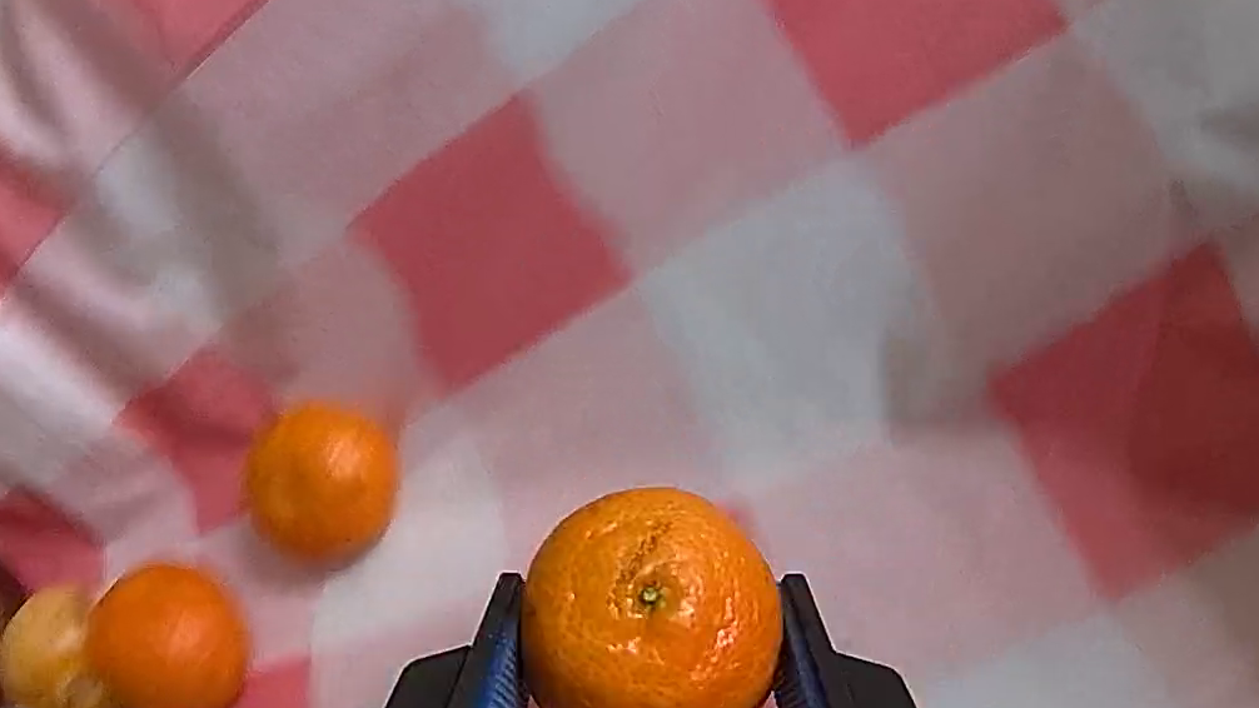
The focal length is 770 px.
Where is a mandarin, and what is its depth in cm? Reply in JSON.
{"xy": [652, 619], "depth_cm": 9.3}
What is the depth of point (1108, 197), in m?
0.12
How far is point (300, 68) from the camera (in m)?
0.14
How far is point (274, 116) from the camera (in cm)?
14.6
